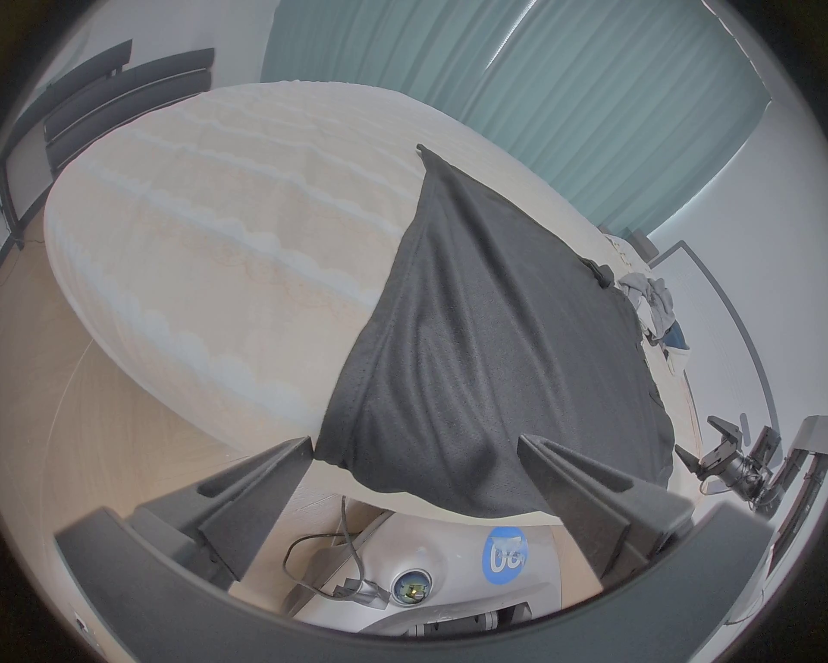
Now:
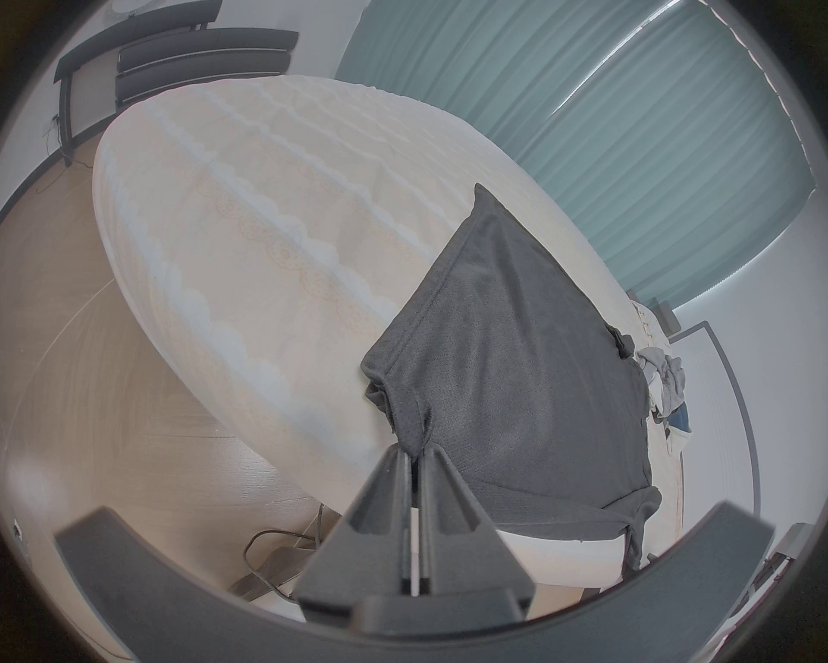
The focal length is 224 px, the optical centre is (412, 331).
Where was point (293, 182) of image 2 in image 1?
[226, 187]
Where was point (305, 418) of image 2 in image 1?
[276, 401]
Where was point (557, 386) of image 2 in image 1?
[537, 321]
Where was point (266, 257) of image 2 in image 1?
[211, 261]
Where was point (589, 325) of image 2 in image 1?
[561, 260]
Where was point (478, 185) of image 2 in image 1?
[420, 148]
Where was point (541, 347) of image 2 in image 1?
[512, 286]
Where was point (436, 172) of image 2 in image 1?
[372, 144]
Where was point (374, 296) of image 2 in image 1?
[323, 270]
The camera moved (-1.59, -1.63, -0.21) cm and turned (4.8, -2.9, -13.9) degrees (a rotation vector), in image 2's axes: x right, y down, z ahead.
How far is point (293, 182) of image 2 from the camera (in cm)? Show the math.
In image 1: (226, 187)
Lens distortion: too large to triangulate
Estimated depth ≈ 14.3 cm
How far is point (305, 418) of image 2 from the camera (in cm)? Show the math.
In image 1: (276, 401)
Lens distortion: too large to triangulate
Estimated depth ≈ 9.7 cm
